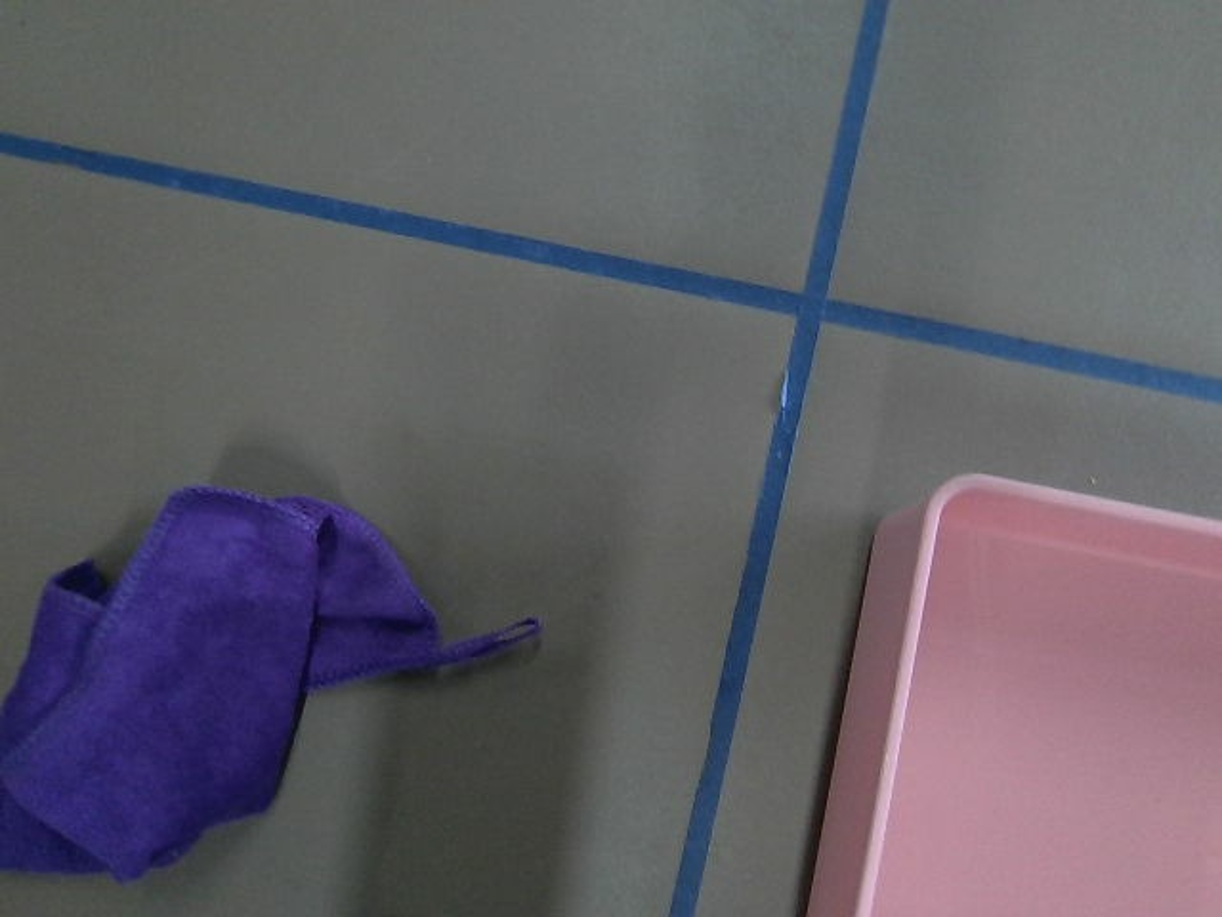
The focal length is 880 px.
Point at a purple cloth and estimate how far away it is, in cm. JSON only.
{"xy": [155, 702], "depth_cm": 33.5}
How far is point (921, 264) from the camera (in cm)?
38.0
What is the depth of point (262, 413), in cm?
39.3
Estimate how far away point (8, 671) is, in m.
0.393
